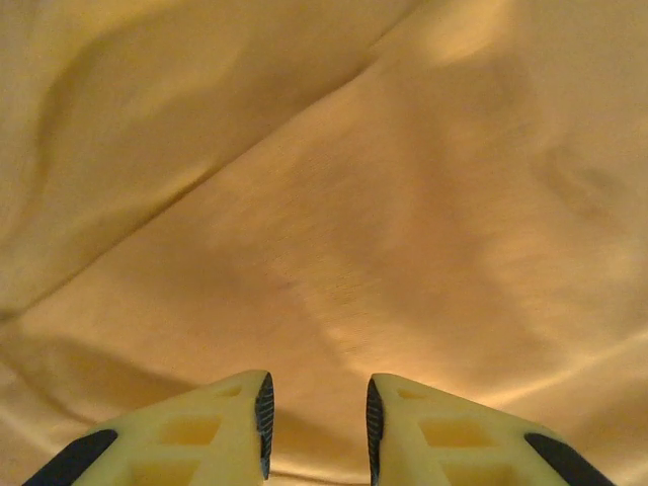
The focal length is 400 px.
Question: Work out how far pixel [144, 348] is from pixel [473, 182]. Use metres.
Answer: approx 0.117 metres

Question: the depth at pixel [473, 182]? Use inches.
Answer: I'd say 5.0 inches.

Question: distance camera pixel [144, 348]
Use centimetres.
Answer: I'd say 12.5 centimetres.

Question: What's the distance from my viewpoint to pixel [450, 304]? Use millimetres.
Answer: 133 millimetres from the camera.

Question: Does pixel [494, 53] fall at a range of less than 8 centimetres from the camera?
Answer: no

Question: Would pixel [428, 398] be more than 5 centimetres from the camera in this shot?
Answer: yes

